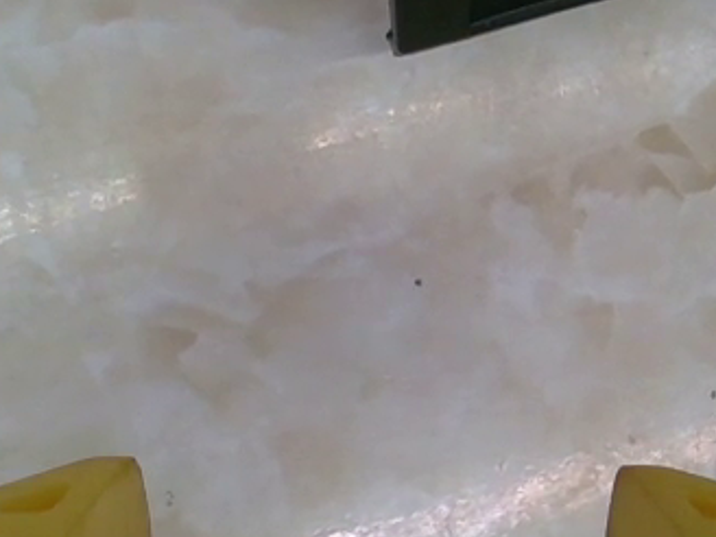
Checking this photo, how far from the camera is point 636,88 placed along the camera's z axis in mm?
214

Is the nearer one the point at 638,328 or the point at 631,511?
the point at 631,511

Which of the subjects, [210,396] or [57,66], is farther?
[210,396]

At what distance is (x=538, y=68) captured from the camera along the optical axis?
21.0 cm

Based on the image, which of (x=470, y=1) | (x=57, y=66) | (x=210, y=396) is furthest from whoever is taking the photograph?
(x=210, y=396)

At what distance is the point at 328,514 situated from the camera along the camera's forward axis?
227mm

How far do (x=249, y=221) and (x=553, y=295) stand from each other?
8.0 centimetres

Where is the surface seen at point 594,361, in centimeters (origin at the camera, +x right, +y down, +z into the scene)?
(6.2, 2.4, 22.8)

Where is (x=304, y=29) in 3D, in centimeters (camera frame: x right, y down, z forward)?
(-1.3, -5.7, 20.1)

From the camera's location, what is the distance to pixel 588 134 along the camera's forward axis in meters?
0.215

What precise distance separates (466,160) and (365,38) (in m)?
0.039

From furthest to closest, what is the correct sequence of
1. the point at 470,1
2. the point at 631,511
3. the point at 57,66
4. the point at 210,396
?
the point at 210,396
the point at 57,66
the point at 470,1
the point at 631,511

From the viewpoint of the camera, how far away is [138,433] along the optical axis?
0.216 metres

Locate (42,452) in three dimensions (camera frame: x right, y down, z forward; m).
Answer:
(-0.077, 0.045, 0.214)

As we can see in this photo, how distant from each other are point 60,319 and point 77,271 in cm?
1.2

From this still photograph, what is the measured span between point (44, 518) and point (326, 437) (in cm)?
14.7

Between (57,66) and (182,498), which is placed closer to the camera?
(57,66)

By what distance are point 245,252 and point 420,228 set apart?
0.044m

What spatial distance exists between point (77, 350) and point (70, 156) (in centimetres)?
4.7

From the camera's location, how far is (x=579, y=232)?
0.220 metres

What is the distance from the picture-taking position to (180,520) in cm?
22.2

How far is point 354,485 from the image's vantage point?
8.91 inches

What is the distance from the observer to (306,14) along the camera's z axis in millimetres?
201
